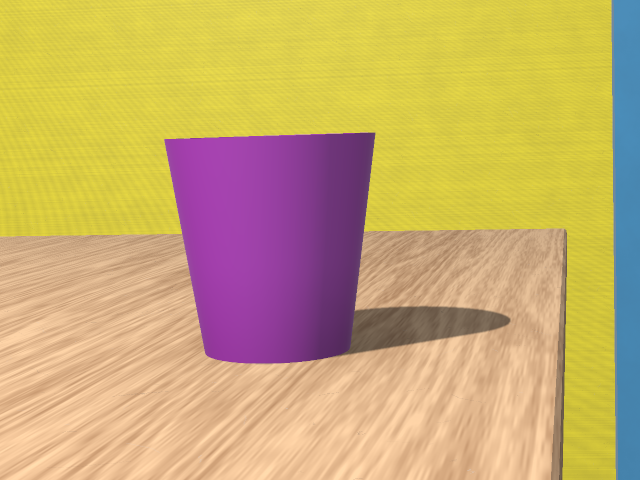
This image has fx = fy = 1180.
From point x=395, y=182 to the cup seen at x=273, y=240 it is 2.55 m.
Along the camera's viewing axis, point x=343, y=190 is 0.46 m out.
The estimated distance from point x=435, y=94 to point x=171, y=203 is 0.73 m.
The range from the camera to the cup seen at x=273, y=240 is 0.45 m.
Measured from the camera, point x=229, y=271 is 0.46 m away.
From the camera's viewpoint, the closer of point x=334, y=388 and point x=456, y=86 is point x=334, y=388.
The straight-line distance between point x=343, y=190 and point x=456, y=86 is 2.54 m.
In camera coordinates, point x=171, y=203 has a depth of 3.05 m.
